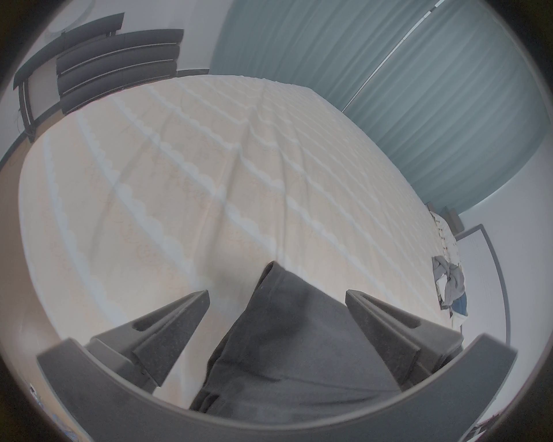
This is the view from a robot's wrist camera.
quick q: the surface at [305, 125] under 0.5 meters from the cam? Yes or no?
yes
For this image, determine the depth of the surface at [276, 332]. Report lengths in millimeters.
118 millimeters
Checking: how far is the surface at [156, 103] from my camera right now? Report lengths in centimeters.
18.2 centimeters
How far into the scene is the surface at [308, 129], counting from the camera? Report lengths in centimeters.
37.8 centimeters
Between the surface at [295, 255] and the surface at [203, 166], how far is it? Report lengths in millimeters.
157 millimeters
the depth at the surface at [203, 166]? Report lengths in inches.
6.7 inches
